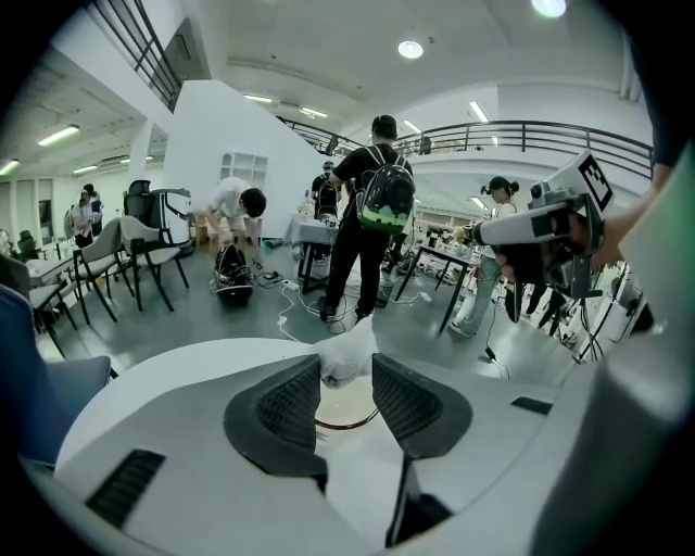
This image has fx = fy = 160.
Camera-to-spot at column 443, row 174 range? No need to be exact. ~3.7 m.
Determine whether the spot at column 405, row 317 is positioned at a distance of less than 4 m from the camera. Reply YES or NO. YES.
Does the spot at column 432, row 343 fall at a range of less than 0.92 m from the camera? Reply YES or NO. NO.
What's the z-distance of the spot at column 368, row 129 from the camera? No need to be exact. ~7.0 m.
